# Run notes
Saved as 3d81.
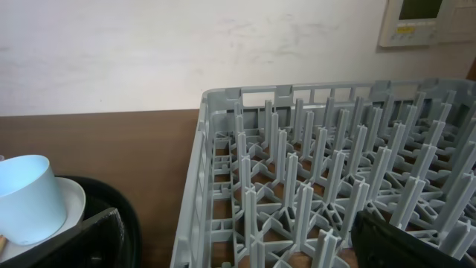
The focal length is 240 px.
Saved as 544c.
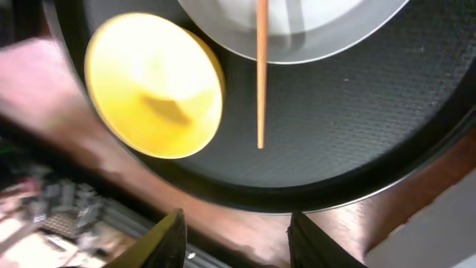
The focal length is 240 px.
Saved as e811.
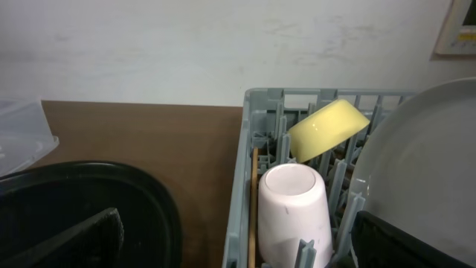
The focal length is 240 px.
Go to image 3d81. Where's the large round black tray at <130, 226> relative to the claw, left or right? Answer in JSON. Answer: {"value": "left"}
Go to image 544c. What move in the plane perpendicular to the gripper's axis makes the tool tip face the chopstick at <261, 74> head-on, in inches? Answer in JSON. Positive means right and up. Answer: {"right_in": 0.8, "up_in": 1.3}
